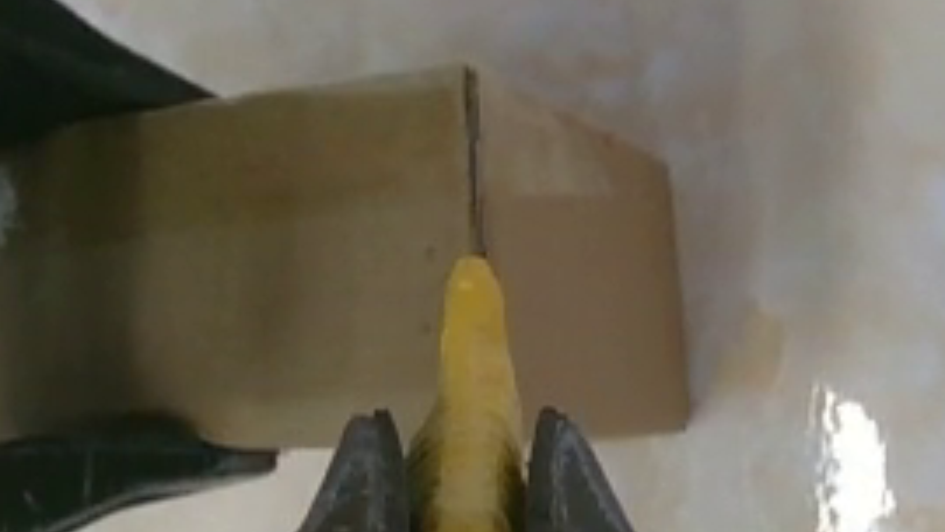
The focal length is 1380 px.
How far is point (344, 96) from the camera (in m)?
0.22
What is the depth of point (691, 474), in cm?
30.3
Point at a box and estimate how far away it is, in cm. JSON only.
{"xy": [229, 267], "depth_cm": 22.9}
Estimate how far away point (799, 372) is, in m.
0.29
